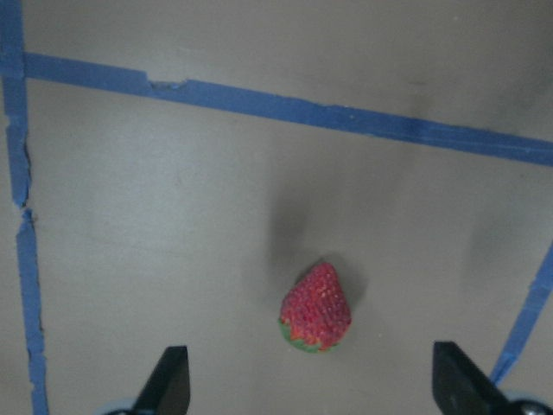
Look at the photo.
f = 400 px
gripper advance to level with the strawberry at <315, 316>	11 millimeters.
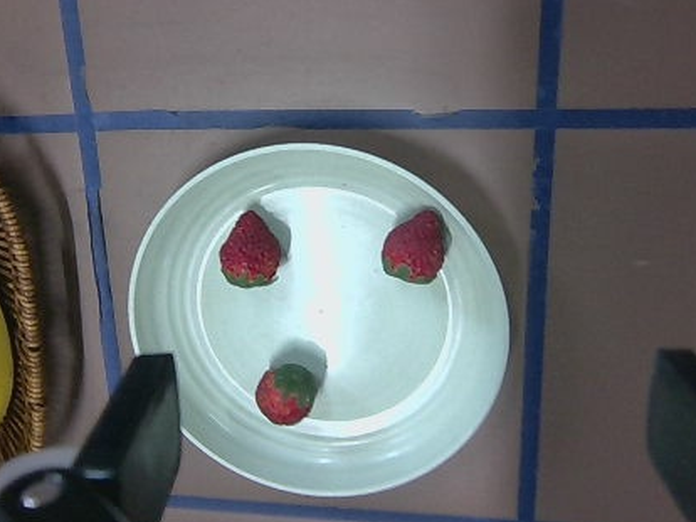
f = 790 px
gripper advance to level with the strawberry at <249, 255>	222 millimeters.
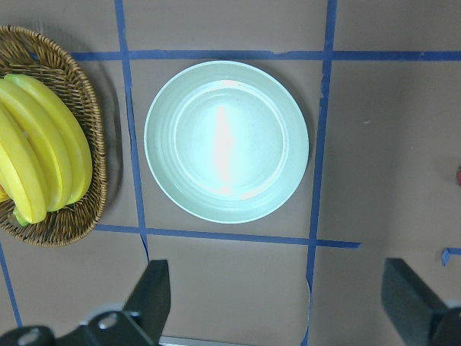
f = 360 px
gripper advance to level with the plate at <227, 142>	288 millimeters.
